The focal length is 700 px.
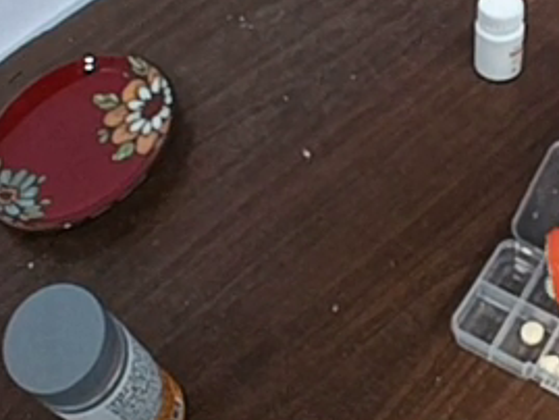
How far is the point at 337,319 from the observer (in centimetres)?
38.7

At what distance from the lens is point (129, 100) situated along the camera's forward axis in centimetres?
51.0

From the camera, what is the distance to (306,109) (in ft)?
1.573

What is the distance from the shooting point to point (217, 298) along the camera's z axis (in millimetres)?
411

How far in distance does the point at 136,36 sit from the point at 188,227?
205 mm

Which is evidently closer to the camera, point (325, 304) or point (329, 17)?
point (325, 304)

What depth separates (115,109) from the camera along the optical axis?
0.509 metres

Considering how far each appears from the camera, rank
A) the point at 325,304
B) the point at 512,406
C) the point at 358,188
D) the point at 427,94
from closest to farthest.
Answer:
the point at 512,406, the point at 325,304, the point at 358,188, the point at 427,94

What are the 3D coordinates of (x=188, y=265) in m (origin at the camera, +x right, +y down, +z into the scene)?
(-0.057, 0.033, 0.429)

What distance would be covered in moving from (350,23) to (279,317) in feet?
0.798

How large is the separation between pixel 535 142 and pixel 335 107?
0.449 feet

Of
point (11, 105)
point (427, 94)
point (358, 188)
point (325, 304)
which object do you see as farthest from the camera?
point (11, 105)

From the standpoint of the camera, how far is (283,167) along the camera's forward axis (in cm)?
45.5

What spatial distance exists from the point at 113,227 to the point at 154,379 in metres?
0.148

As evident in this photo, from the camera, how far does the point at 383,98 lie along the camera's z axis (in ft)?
1.542

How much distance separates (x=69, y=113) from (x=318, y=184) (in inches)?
8.19

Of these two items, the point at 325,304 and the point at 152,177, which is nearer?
the point at 325,304

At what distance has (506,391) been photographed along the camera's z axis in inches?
13.45

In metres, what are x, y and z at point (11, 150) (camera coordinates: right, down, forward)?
(-0.204, -0.043, 0.506)

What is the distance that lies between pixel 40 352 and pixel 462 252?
0.236 m

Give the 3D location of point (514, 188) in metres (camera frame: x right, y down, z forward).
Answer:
(0.143, -0.013, 0.410)

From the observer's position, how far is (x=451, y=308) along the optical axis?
14.77 inches

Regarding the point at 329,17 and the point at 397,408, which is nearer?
the point at 397,408
